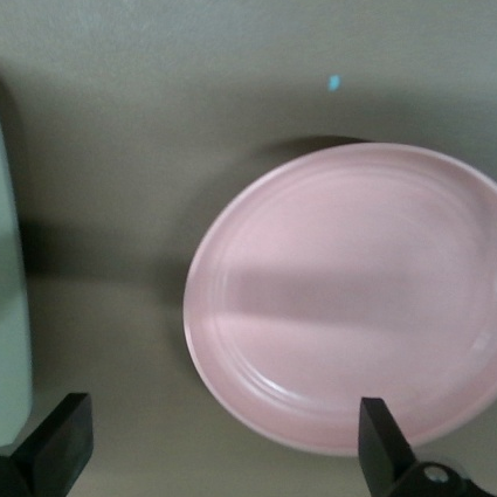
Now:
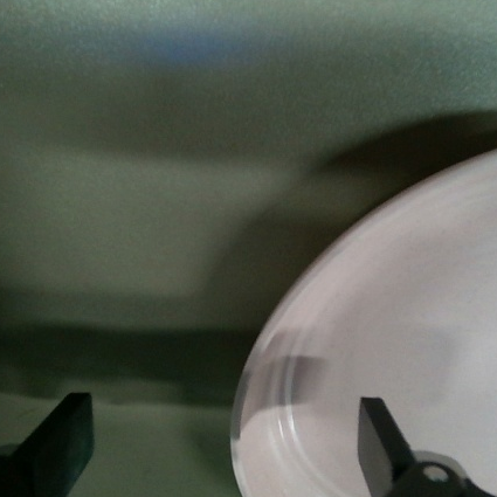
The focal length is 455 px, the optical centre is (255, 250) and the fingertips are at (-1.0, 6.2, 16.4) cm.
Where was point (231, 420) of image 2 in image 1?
[184, 315]
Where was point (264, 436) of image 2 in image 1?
[207, 326]
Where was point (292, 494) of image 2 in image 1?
[230, 373]
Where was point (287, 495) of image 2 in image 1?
[226, 373]
